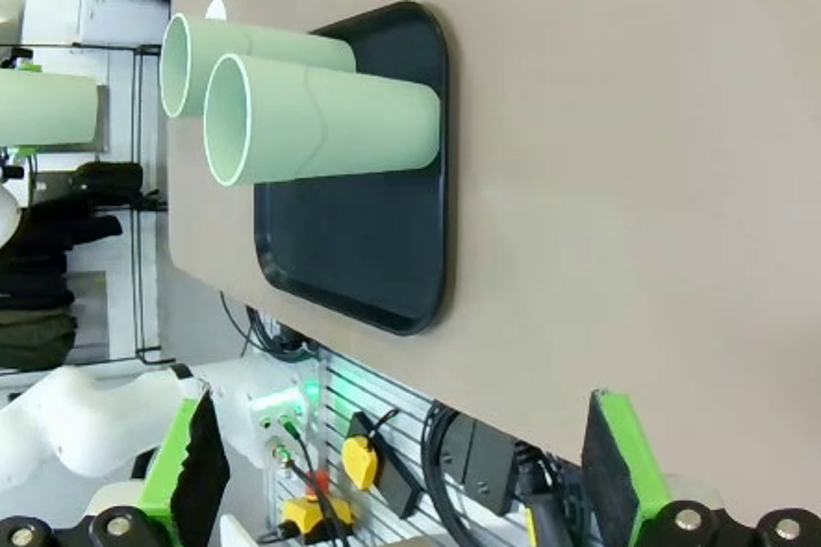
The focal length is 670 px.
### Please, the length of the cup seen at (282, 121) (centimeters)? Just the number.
17.0

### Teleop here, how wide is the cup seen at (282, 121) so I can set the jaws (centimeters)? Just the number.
7.1

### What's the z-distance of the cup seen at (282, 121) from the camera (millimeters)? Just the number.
407

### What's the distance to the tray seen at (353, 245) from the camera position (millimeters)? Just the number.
612

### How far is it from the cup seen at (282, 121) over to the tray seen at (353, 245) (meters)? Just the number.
0.223

